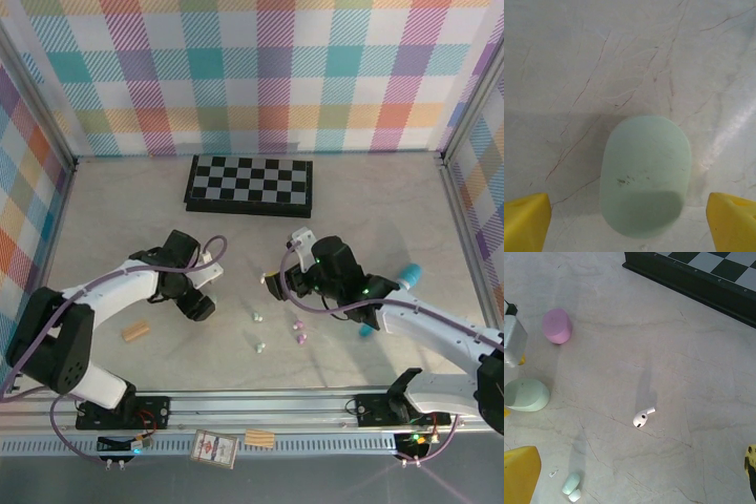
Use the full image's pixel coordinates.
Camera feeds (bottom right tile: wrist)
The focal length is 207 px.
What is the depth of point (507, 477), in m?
0.07
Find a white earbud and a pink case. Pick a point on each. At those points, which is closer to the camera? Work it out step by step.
White earbud: pixel (642, 418), depth ≈ 23.5 cm
Pink case: pixel (556, 326), depth ≈ 31.1 cm
Depths: 23.5 < 31.1
Closer to the camera: white earbud
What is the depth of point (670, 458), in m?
0.23
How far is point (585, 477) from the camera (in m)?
0.23
